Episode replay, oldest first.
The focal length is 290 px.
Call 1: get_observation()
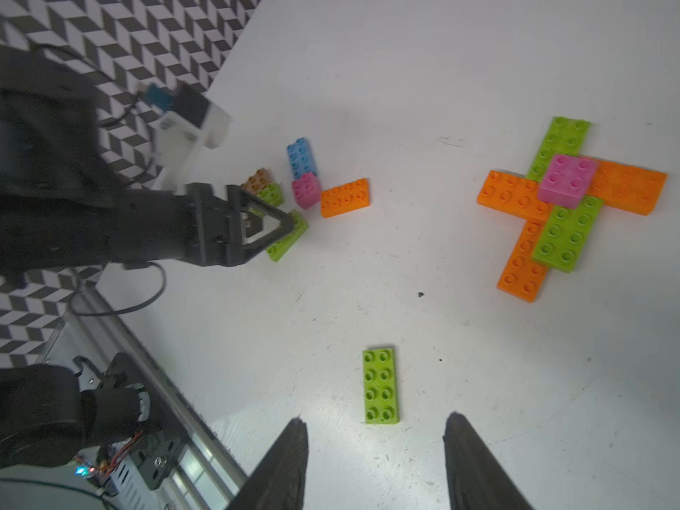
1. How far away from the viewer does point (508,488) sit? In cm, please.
6.0 centimeters
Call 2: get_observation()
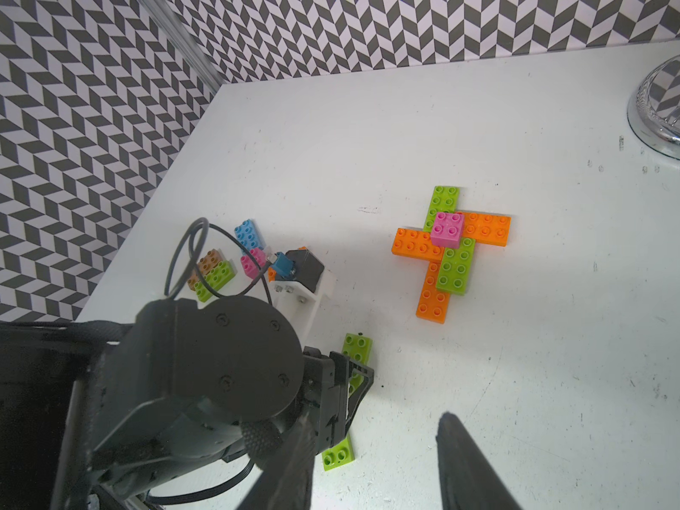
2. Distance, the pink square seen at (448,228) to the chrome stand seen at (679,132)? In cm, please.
23.0 centimeters
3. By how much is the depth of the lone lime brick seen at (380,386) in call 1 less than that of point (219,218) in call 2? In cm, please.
23.6 centimeters
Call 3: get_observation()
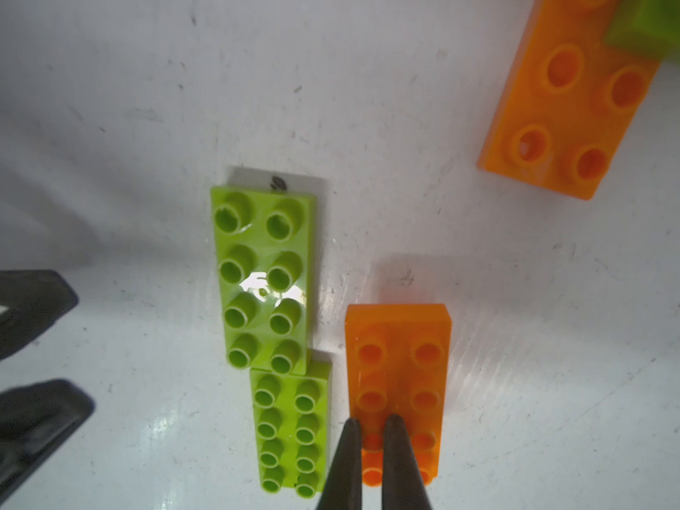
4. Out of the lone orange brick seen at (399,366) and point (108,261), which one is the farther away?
point (108,261)
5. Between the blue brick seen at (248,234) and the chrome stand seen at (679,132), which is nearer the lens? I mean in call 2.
the chrome stand
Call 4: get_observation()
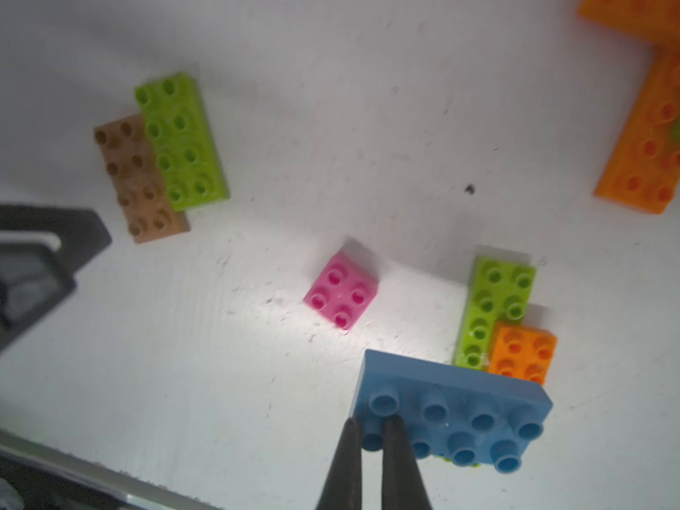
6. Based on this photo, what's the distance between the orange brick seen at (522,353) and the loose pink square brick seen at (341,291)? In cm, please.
10.7 centimeters
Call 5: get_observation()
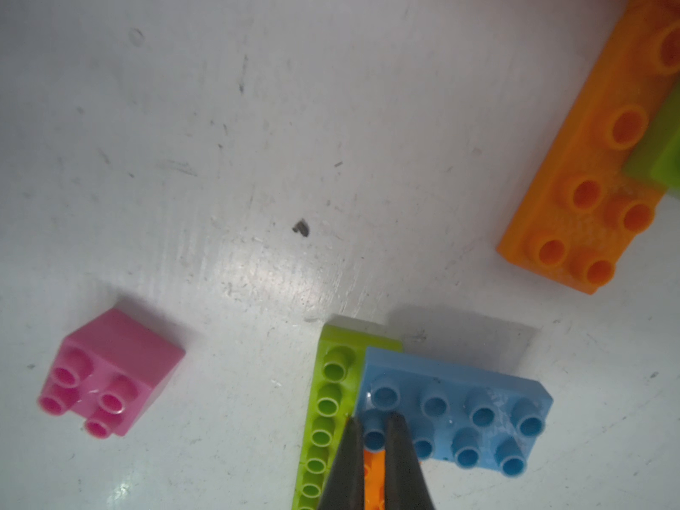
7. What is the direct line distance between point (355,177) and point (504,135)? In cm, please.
4.6 centimeters
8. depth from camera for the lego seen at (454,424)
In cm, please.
9.0 centimeters
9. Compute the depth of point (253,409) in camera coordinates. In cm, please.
12.6 centimeters
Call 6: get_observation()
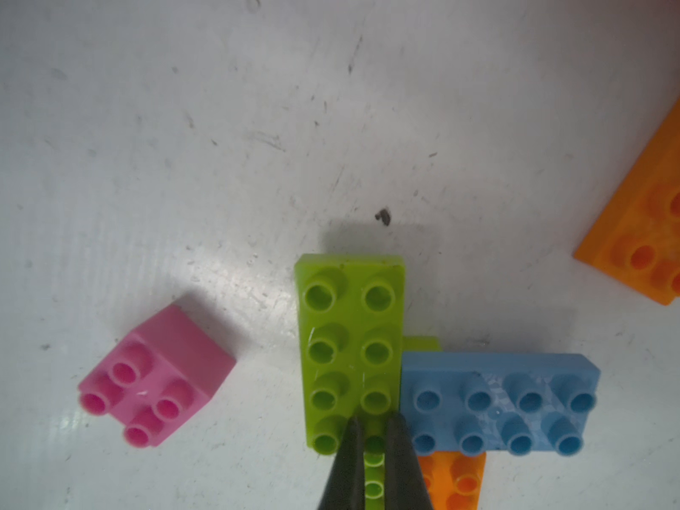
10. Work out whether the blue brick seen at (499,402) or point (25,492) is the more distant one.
point (25,492)
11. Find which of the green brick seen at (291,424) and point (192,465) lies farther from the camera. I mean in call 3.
point (192,465)
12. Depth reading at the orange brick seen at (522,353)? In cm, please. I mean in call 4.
15.9 centimeters
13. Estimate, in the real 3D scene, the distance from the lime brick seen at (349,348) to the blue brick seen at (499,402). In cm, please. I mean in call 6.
5.0 centimeters
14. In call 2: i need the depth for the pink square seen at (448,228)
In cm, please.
31.8 centimeters
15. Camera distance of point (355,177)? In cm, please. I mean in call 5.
8.9 centimeters
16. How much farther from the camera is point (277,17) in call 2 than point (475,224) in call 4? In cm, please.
39.5 centimeters
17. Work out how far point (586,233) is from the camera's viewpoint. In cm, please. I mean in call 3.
9.1 centimeters
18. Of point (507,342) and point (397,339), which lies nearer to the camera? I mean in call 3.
point (397,339)
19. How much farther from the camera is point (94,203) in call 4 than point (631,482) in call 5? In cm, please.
4.9 centimeters
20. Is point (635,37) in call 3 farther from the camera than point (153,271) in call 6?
nope
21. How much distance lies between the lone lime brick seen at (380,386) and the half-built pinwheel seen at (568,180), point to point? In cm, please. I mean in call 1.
22.6 centimeters
